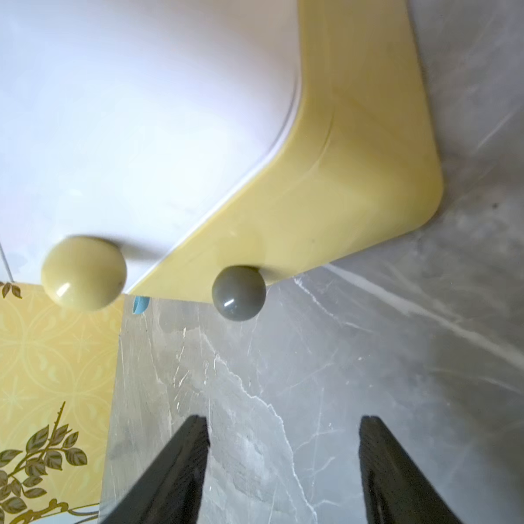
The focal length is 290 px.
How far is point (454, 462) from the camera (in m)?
0.101
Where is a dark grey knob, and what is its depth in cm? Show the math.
Pixel: (238, 284)
Edges: (212, 293), (266, 293)
Size in the image = 266 − 212 = 54 px
Real size ≈ 2.8 cm
Distance = focal length × real size ÷ size in the image = 290 × 2.8 ÷ 54 = 15.0 cm
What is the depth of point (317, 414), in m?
0.154
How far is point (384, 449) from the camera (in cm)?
7.7
